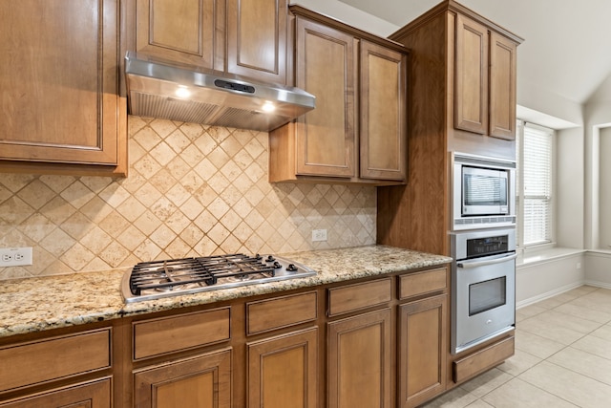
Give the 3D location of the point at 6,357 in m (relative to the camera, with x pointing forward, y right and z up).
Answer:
(0.98, -0.93, -0.48)

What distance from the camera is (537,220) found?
15.3 feet

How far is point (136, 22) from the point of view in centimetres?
144

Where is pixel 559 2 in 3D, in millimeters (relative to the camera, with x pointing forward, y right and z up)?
(3078, 2501, 1980)

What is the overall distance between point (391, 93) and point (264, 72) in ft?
3.31

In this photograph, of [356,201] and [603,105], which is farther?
[603,105]

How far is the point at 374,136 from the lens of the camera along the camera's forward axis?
2.20 m

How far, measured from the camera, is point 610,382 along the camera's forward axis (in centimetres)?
234

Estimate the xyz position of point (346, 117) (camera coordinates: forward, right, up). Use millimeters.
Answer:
(2070, 268, 574)

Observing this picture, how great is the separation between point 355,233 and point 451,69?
1.37 meters

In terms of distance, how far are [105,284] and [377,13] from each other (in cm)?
279

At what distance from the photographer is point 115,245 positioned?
1723 mm

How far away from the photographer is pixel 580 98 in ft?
15.2

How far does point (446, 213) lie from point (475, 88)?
97 cm

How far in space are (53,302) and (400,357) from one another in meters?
1.77

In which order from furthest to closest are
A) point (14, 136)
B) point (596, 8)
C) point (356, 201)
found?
point (596, 8) → point (356, 201) → point (14, 136)

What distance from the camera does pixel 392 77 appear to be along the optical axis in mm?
2279

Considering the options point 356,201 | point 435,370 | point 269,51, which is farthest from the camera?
point 356,201

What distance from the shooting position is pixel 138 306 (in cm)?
116

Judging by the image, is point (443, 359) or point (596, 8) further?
point (596, 8)

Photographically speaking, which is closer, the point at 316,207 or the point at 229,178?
the point at 229,178

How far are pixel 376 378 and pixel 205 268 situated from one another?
116cm

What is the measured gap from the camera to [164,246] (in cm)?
185
